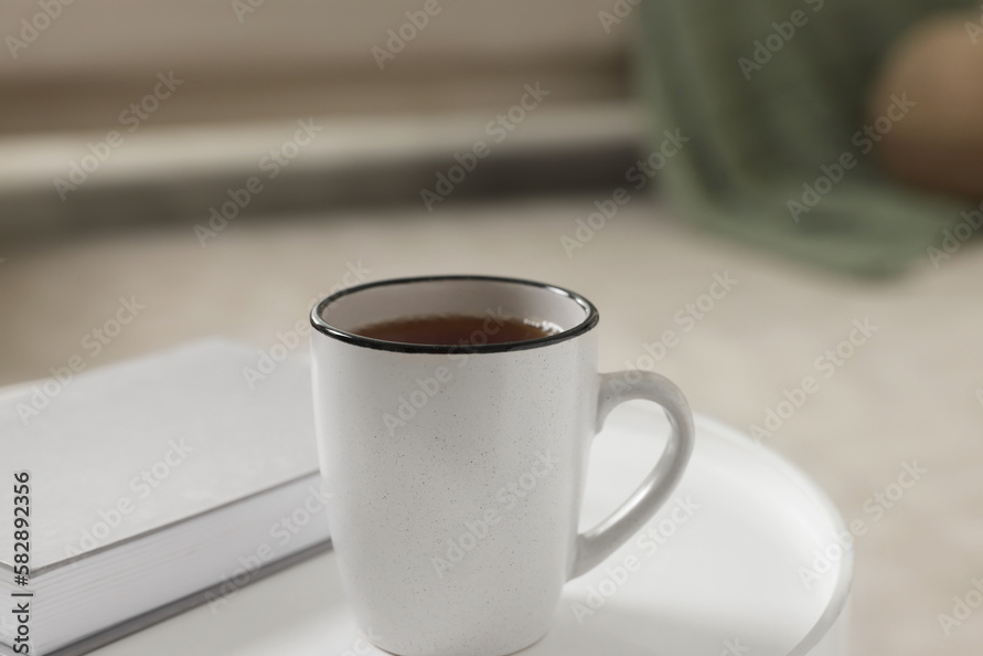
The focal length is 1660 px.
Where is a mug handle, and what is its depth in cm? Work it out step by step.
Pixel: (654, 479)
Edge pixels: (581, 574), (661, 376)
Span in pixels = √((661 - 581)² + (574 - 376)²) = 214 px
Physical span ≈ 6.7 cm
Distance from the camera = focal length × physical span / span in pixels = 1660 × 6.7 / 214 = 52.0 cm
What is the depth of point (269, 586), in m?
0.538
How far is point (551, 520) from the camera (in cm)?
49.7
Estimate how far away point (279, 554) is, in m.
0.548
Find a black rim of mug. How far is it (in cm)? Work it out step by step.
Pixel: (452, 349)
Edge pixels: (311, 318), (596, 316)
Span in pixels = √((596 - 311)² + (318 - 316)²) = 285 px
Physical span ≈ 8.2 cm
Distance from the camera = focal length × physical span / span in pixels = 1660 × 8.2 / 285 = 47.8 cm
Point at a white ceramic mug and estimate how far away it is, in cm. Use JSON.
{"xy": [470, 462], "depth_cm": 47.6}
